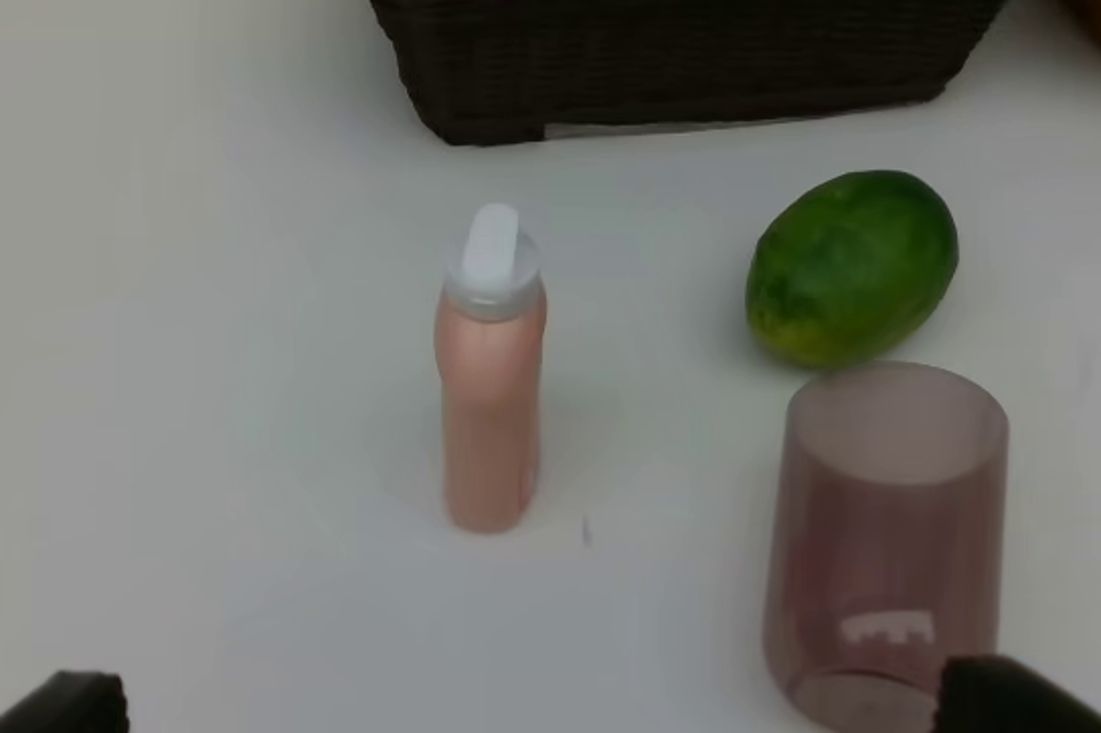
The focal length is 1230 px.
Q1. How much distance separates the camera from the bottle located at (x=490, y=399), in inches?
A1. 13.8 in

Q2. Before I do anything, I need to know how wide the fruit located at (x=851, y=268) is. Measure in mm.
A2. 77 mm

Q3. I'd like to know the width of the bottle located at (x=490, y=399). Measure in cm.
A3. 3.0 cm

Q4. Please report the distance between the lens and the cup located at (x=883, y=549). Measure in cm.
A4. 33.7 cm

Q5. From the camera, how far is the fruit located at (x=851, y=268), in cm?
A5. 41.3 cm

